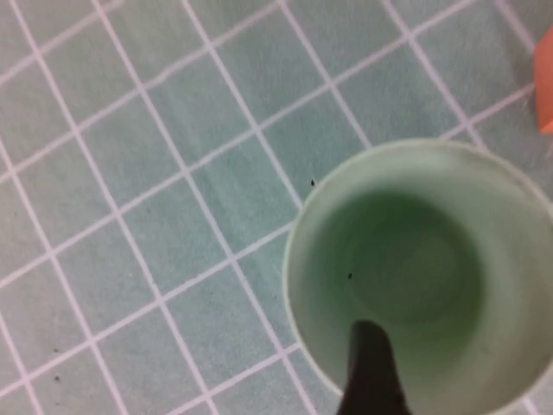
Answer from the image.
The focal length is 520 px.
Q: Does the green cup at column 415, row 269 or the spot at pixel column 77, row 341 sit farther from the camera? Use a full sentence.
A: Of the green cup at column 415, row 269 and the spot at pixel column 77, row 341, the more distant from the viewpoint is the spot at pixel column 77, row 341.
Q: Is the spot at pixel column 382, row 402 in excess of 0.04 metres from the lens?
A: yes
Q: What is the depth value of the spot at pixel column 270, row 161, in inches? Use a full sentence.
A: Relative to the camera, the spot at pixel column 270, row 161 sits at a depth of 11 inches.
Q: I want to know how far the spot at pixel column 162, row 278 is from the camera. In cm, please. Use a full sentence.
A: From the viewpoint of this photo, the spot at pixel column 162, row 278 is 27 centimetres away.
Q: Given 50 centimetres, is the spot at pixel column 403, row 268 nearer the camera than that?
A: yes
